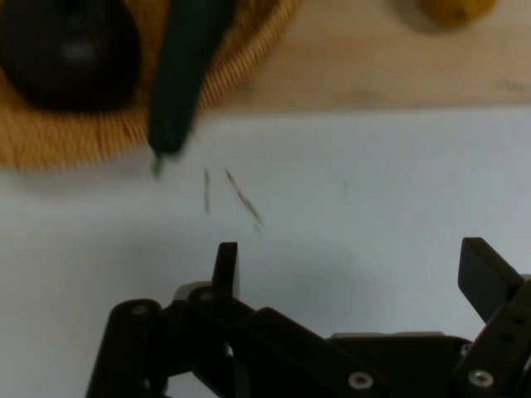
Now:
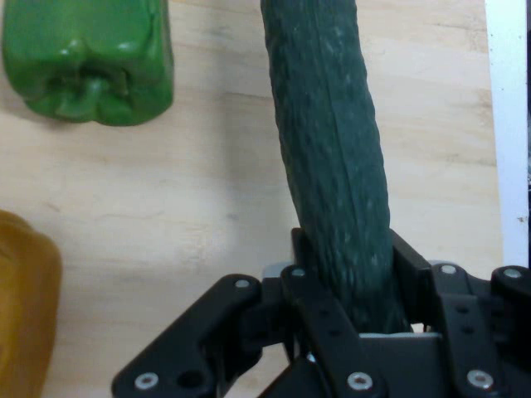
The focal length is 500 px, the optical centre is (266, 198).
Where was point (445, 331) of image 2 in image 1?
on the gripper
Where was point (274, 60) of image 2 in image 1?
out of view
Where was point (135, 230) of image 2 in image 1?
out of view
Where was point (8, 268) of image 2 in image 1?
out of view
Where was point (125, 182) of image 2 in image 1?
out of view
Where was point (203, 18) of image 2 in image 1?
out of view
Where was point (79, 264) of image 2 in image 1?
out of view
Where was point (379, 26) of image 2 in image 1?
out of view
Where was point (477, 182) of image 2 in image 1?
out of view
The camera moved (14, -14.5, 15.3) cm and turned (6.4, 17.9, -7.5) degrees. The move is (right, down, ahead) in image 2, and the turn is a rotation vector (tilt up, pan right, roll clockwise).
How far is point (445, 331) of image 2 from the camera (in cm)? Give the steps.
In image 1: it moves with the camera, so can't triangulate
Estimated depth ≈ 11.0 cm
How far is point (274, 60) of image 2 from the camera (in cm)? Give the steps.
In image 1: out of view, so can't triangulate
Estimated depth ≈ 18.0 cm
